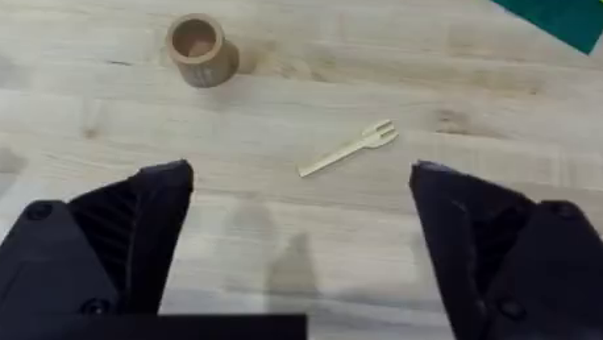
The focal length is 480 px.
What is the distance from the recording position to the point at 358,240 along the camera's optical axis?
1.567ft

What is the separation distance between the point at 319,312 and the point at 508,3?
15.85 inches

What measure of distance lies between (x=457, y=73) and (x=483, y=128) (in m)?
0.068

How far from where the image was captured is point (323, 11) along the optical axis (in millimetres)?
543

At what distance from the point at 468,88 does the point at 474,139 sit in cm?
5.7

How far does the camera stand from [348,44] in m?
0.532

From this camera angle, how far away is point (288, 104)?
0.514 metres

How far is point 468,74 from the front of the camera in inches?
20.58

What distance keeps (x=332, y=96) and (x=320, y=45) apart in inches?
2.50

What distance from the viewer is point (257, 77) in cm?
52.2

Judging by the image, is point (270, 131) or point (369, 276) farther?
point (270, 131)

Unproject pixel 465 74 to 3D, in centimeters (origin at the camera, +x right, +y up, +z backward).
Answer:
(17.9, 10.5, -52.3)

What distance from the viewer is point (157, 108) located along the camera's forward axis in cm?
51.3

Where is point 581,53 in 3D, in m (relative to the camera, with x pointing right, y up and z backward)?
(0.311, 0.130, -0.529)

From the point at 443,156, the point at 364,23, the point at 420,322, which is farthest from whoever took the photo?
the point at 364,23

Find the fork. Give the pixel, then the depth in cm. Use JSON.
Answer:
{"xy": [349, 152], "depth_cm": 49.5}

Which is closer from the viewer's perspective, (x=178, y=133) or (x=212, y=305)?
(x=212, y=305)

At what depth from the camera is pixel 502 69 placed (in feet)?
1.721
